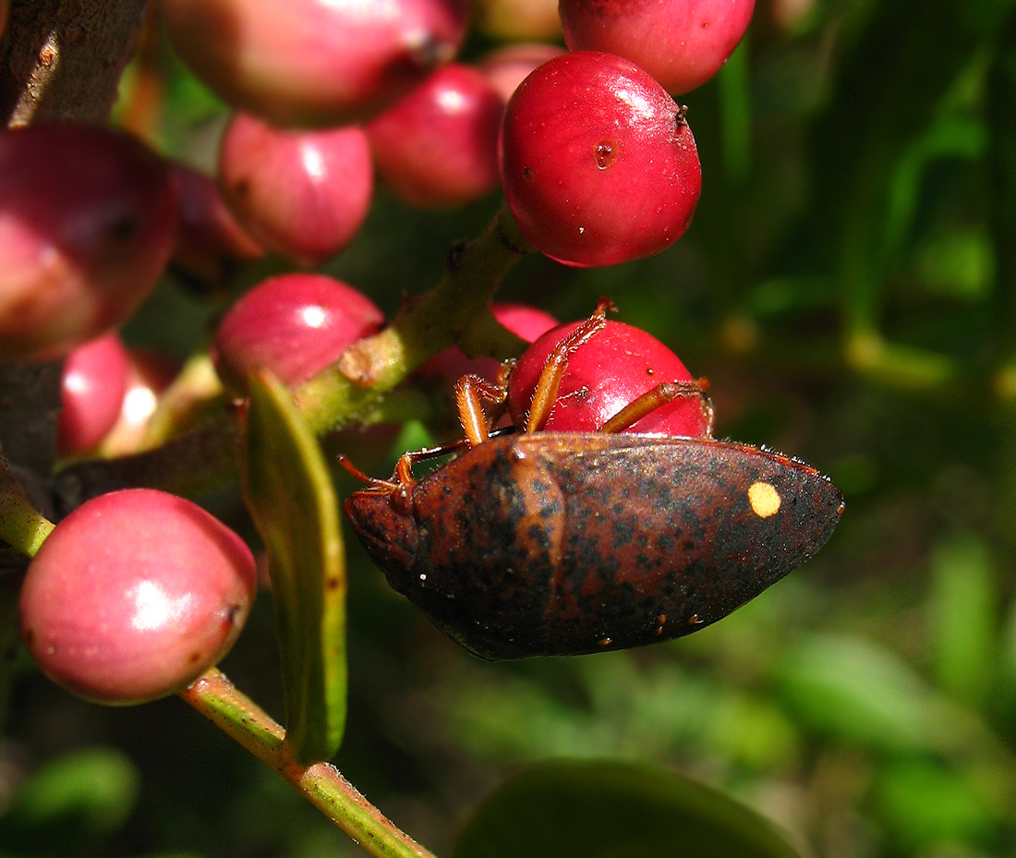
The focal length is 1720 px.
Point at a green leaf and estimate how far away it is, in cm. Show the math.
Pixel: (301, 565)
Endpoints: (271, 377), (325, 757)
Span in the image = sqrt((325 - 271)^2 + (757 - 377)^2) = 384 px
Physical span: about 1.2 cm
Depth = focal length * physical span / span in the image = 1720 * 1.2 / 384 = 5.4 cm
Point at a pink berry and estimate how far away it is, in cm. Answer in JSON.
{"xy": [134, 596], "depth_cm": 5.8}
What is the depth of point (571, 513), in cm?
6.8
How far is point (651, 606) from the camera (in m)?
0.07
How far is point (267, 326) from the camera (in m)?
0.07
